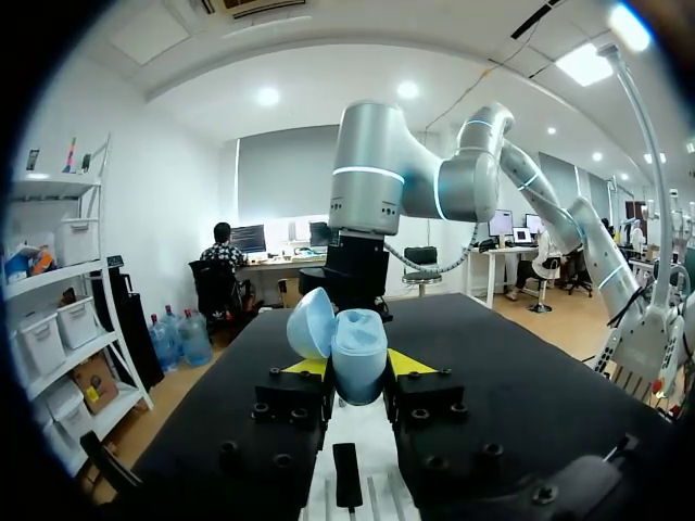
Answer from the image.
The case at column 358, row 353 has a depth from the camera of 9.2 centimetres.
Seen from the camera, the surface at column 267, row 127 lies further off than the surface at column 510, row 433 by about 232.8 centimetres.
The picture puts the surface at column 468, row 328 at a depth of 47.1 centimetres.
